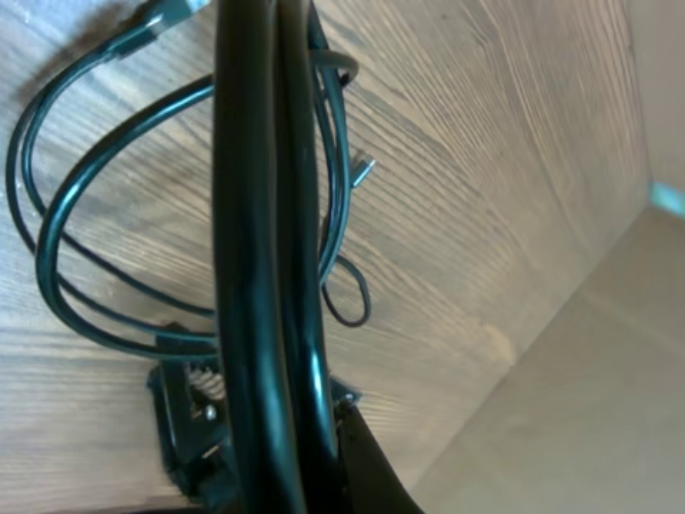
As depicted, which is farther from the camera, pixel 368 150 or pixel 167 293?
pixel 368 150

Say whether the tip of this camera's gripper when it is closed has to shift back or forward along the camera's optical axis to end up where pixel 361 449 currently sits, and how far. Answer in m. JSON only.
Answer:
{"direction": "back", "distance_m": 0.025}

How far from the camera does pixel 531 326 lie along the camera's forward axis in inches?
34.26

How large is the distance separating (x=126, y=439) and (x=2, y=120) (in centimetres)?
29.3

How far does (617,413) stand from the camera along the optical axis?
31.59 inches

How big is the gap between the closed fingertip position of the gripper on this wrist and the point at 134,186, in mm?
250

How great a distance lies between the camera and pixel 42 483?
377 mm

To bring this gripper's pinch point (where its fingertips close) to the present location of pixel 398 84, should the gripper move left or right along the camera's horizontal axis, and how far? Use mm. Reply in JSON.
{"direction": "right", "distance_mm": 50}

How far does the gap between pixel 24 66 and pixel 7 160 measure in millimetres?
52

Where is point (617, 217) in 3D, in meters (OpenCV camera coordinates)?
(0.485, -0.069, 0.828)

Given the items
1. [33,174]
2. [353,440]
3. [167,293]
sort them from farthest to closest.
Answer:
1. [167,293]
2. [33,174]
3. [353,440]

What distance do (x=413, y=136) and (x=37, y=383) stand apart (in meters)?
0.361

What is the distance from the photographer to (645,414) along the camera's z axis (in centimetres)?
78.0

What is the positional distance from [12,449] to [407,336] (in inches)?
17.03

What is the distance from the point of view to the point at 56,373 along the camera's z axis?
13.04 inches

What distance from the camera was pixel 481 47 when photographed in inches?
16.32

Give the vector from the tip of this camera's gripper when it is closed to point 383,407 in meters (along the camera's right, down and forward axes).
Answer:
(0.063, 0.187, 0.587)

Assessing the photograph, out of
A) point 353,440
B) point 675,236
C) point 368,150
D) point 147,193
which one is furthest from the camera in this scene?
point 675,236

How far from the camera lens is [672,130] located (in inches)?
26.15

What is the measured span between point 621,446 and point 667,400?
106 millimetres

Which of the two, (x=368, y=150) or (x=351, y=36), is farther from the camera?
(x=368, y=150)

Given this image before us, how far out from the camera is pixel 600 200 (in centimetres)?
74.8

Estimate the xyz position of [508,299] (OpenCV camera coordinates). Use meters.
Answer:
(0.262, 0.067, 0.740)

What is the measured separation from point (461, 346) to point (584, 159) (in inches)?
12.65

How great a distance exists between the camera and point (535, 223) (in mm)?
657

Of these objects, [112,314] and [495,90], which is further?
[495,90]

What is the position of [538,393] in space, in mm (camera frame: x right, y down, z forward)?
(371, 258, 885)
